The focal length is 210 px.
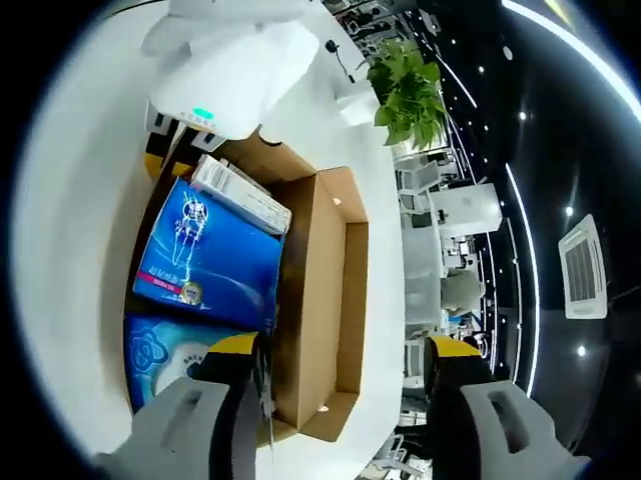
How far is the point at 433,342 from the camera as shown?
3.62 inches

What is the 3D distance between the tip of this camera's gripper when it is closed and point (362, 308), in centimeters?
20.4

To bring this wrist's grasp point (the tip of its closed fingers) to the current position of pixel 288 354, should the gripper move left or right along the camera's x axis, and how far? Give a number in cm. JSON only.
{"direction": "left", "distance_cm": 5.4}

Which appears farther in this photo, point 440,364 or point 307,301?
point 307,301

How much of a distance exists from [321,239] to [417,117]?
452 millimetres

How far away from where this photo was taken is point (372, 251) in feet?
1.941

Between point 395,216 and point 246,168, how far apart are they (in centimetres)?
75.6

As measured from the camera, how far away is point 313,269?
0.224 metres

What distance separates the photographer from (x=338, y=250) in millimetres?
318

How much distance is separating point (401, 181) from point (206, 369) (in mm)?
2718

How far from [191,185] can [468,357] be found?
0.218 m

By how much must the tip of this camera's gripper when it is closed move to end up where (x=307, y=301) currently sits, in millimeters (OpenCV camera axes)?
(-37, 3, 77)

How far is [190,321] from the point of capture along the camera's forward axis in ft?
0.416

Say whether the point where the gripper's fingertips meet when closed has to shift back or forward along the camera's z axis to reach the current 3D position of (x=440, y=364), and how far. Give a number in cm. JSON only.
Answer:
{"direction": "back", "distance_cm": 5.5}

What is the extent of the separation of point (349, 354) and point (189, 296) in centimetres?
25.3

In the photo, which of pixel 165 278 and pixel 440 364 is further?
pixel 165 278

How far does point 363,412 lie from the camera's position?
0.424 metres

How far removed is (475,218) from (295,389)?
5325 millimetres

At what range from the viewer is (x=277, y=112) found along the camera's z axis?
32.6 centimetres

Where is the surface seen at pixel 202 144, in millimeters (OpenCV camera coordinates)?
(-106, -81, 134)

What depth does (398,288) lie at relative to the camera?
76.3 cm

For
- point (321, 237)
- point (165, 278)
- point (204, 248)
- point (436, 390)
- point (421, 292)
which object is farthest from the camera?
point (421, 292)

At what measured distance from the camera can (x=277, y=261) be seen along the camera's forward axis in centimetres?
21.5

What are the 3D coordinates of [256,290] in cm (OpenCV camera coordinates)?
(-7.1, 4.4, 18.5)

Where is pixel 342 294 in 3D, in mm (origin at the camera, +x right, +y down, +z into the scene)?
(14, 82, 333)

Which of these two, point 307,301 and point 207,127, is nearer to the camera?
point 207,127

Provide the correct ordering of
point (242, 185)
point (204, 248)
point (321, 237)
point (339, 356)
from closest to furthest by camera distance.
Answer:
point (204, 248)
point (242, 185)
point (321, 237)
point (339, 356)
